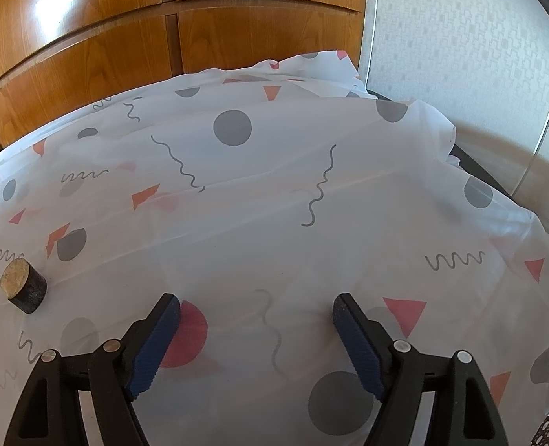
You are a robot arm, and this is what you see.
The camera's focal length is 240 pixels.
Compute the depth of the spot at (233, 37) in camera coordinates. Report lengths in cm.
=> It's about 31.4cm away.
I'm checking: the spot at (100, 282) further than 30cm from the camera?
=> nope
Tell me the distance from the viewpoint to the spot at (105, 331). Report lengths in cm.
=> It's about 9.5cm away.
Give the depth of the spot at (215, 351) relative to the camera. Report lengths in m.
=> Approximately 0.097m.
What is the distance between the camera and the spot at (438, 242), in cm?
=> 14.9cm from the camera.
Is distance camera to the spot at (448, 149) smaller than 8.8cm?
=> nope
